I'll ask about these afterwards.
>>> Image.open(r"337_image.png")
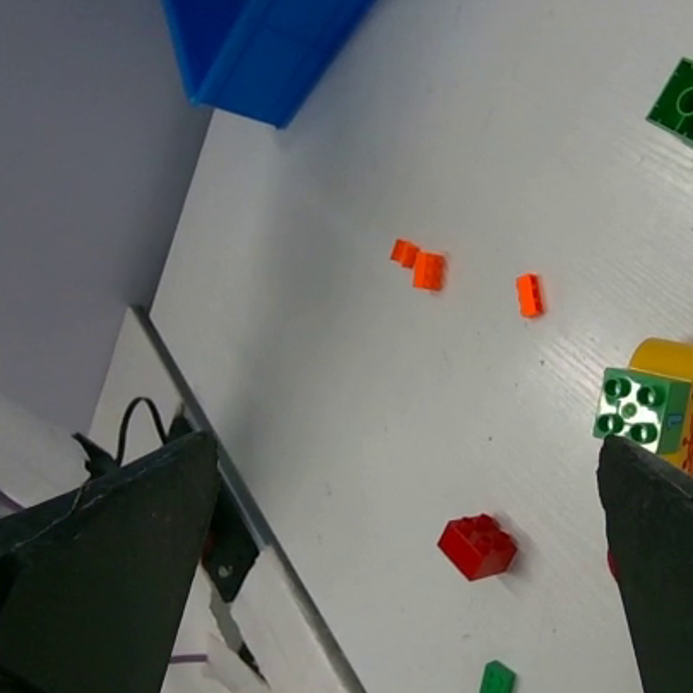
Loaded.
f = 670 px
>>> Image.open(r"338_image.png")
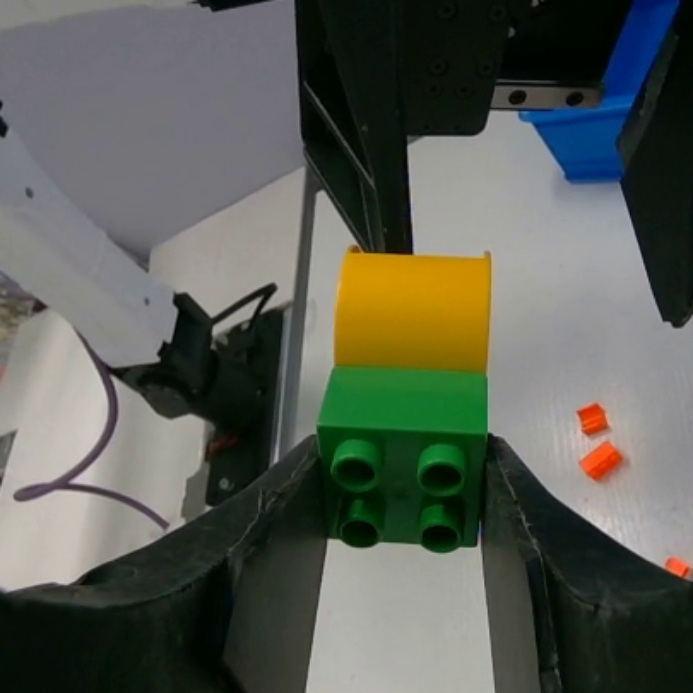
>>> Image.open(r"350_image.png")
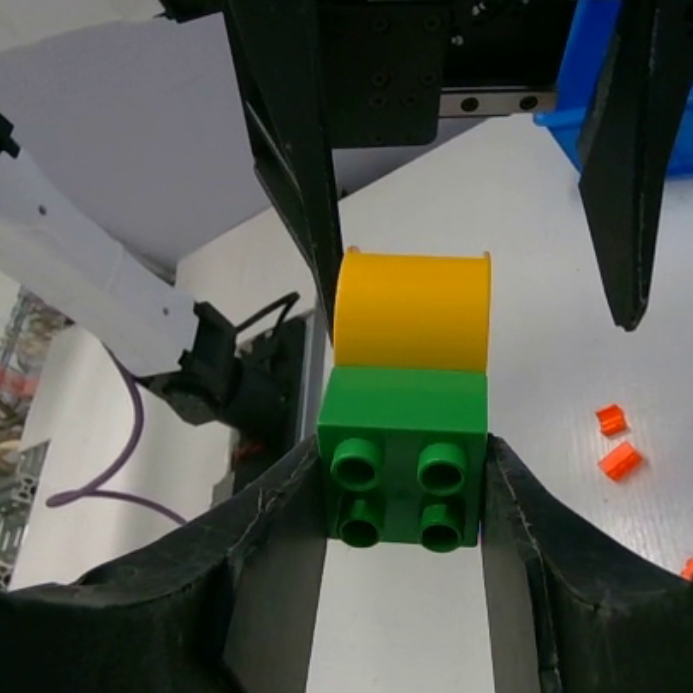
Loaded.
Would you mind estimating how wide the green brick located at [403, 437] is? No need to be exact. 3 centimetres or so.
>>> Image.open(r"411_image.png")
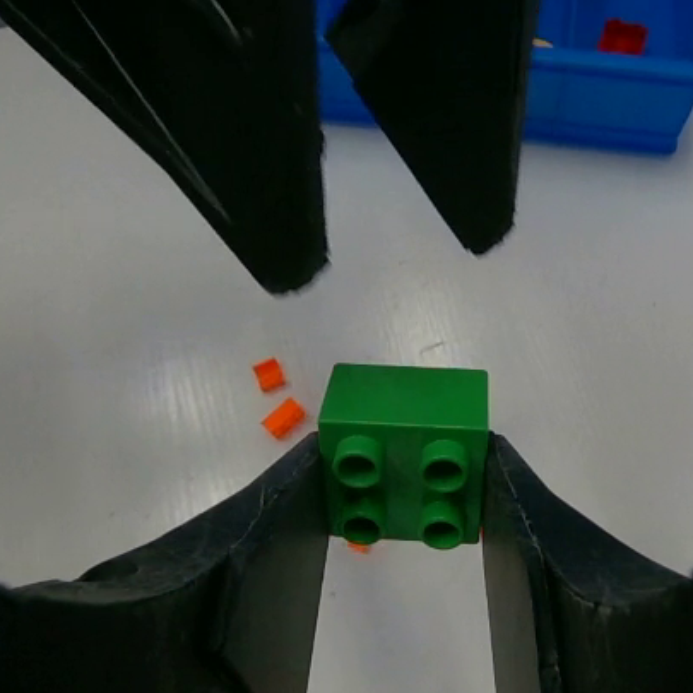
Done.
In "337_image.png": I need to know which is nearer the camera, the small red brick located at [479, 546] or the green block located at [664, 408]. The green block, it seems.
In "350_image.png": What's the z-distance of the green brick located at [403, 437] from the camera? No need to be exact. The camera is 12 centimetres from the green brick located at [403, 437].
